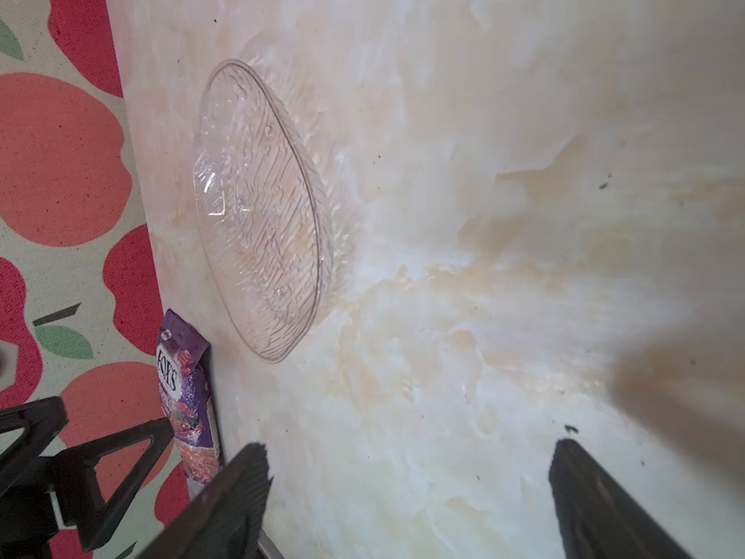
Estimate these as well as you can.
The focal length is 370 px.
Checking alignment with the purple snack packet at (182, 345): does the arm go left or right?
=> Relative to the end effector, the purple snack packet at (182, 345) falls on the left.
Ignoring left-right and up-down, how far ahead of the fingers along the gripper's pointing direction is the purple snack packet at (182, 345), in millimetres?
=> Along where the gripper points, the separation between its tips and the purple snack packet at (182, 345) is 247 millimetres.
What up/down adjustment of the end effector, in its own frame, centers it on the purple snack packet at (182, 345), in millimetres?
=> The gripper's vertical error to the purple snack packet at (182, 345), expressed in its own frame, is 173 millimetres down.
